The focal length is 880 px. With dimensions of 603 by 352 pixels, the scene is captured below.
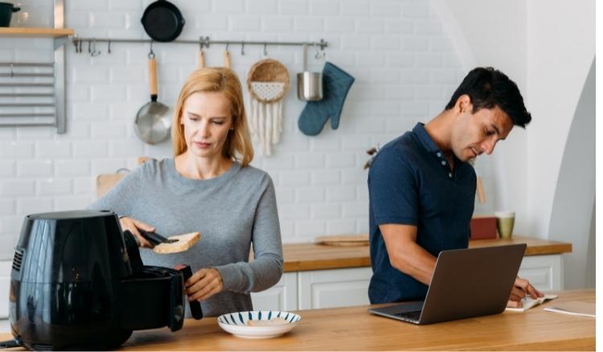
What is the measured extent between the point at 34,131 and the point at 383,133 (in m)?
1.92

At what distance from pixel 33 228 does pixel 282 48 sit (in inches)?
116

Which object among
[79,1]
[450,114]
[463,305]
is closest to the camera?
[463,305]

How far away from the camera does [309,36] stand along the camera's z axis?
4.92 m

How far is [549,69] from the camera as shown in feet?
16.6

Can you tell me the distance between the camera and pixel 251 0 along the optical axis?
481cm

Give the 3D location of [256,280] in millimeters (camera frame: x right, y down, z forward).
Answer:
(-130, 303, 2572)

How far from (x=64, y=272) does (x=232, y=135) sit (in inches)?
35.6

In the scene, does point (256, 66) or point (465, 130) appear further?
point (256, 66)

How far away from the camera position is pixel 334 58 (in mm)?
4969

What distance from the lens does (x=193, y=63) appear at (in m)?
4.71

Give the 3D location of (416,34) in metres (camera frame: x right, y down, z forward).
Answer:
(0.67, -0.82, 5.13)

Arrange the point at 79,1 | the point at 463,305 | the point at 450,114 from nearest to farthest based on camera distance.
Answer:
the point at 463,305 → the point at 450,114 → the point at 79,1

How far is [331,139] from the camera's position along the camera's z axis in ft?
16.3

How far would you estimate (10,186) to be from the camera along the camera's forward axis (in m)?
4.41

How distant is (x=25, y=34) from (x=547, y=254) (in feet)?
9.49

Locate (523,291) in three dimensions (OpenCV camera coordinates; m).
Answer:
(0.73, 0.38, 2.90)

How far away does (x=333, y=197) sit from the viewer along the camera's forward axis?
196 inches

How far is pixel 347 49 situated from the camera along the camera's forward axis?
4988 mm

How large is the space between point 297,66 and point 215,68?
2.21 metres

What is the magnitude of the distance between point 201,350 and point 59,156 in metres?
2.56

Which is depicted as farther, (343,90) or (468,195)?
(343,90)

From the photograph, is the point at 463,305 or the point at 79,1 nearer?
the point at 463,305
